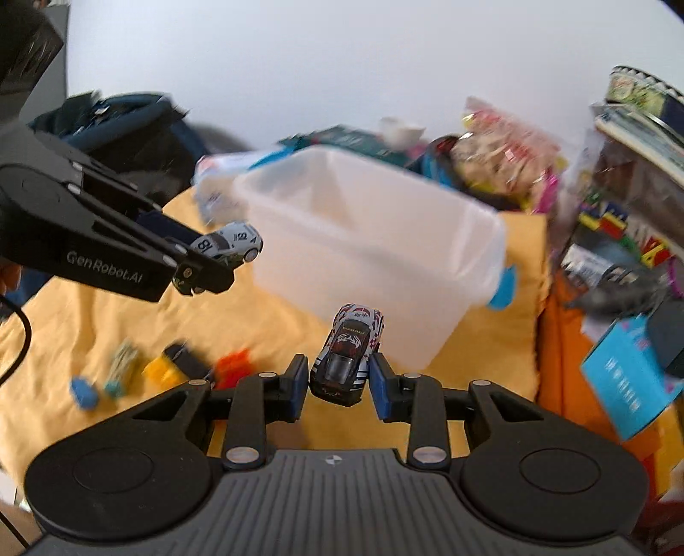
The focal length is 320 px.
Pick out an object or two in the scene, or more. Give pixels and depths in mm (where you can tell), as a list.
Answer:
- yellow cloth (86, 325): 290 mm
- light blue box (629, 377)
- bin (376, 252): 253 mm

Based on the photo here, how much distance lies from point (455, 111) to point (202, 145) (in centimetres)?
67.5

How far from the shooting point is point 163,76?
0.947 metres

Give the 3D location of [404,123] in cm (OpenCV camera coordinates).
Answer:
(15.0, -37.6, 65.3)

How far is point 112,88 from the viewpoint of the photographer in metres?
0.927

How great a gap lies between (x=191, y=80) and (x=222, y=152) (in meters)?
0.332

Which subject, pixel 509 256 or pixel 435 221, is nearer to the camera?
pixel 435 221

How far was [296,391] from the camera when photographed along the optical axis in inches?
4.11

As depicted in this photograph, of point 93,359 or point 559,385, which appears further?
point 559,385

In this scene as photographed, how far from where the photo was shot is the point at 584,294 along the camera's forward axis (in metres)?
0.301

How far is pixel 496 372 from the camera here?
0.335 metres

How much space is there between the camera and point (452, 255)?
399 millimetres

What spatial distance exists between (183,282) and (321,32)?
2.808 feet

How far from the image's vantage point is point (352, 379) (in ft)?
0.471

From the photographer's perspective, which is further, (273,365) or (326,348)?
(273,365)

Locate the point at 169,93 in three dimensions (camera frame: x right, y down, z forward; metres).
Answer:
(-0.685, -0.785, 0.981)

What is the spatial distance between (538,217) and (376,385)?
18.97 inches

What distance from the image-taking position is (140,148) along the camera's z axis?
841mm
